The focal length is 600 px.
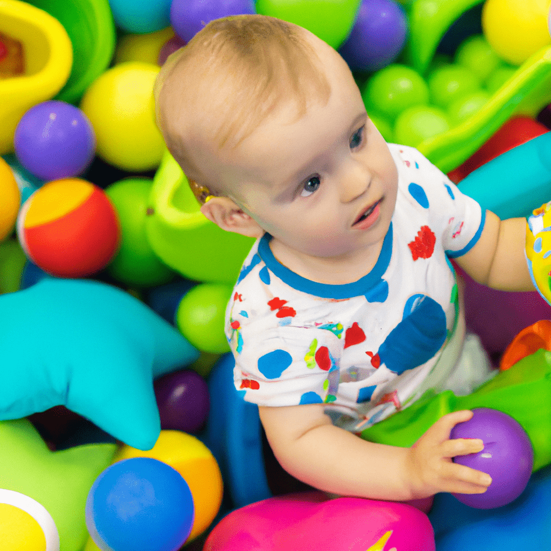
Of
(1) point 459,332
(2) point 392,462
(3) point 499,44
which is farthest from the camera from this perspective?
(3) point 499,44

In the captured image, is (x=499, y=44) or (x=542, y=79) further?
(x=499, y=44)

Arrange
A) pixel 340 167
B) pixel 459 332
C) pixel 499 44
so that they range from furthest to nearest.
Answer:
pixel 499 44, pixel 459 332, pixel 340 167

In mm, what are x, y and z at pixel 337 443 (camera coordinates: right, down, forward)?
(66, 178, 639)

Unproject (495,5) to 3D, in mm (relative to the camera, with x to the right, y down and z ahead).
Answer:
(359, -441, 983)

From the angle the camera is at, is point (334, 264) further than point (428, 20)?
No

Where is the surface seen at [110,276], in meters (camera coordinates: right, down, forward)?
(-0.29, 0.00, 1.06)

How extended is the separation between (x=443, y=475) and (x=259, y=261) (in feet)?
0.96

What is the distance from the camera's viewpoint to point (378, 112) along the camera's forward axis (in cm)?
105

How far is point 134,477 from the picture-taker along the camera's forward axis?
25.8 inches

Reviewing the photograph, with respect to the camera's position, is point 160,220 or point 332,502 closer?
point 332,502

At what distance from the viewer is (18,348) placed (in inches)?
28.6

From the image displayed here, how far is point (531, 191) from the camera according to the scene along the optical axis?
0.80 meters

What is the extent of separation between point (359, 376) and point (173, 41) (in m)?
0.70

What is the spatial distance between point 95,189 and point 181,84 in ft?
1.48

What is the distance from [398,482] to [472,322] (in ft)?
1.19

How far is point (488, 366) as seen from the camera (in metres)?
0.85

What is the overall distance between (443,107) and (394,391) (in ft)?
1.85

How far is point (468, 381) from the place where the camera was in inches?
31.8

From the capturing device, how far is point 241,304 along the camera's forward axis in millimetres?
661

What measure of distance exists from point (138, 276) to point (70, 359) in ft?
0.98

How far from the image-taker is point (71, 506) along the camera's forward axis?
70cm

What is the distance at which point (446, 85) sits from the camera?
3.43ft
